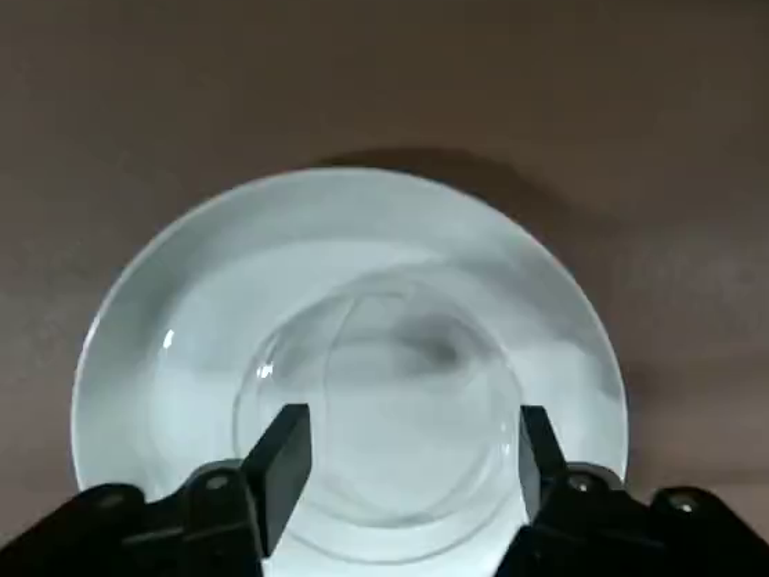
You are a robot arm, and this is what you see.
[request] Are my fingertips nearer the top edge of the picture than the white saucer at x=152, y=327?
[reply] No.
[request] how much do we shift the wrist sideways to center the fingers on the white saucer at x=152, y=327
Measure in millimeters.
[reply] Should be 93 millimeters to the left.
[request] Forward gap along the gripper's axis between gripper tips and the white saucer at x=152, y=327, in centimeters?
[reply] It's 2.9 centimeters.
